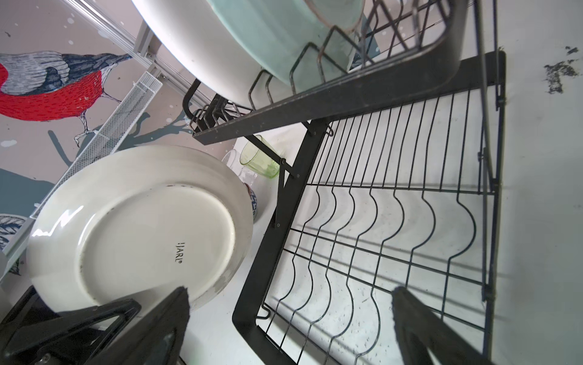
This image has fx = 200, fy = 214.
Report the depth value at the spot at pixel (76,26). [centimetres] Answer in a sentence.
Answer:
Looking through the camera, the spot at pixel (76,26) is about 60 centimetres away.
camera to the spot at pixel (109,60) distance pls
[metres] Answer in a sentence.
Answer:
The estimated depth of the spot at pixel (109,60) from the camera is 0.65 metres.
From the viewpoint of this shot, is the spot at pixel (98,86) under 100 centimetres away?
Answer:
Yes.
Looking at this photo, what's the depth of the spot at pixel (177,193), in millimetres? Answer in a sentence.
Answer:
Along the camera's viewing axis, the spot at pixel (177,193) is 201 millimetres out.
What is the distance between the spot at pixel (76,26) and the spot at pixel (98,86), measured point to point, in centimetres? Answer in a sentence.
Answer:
Measured in 3D, the distance from the spot at pixel (76,26) to the spot at pixel (98,86) is 17 centimetres.
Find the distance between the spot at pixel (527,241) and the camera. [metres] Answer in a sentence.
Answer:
In camera coordinates, the spot at pixel (527,241) has a depth of 0.20 metres.
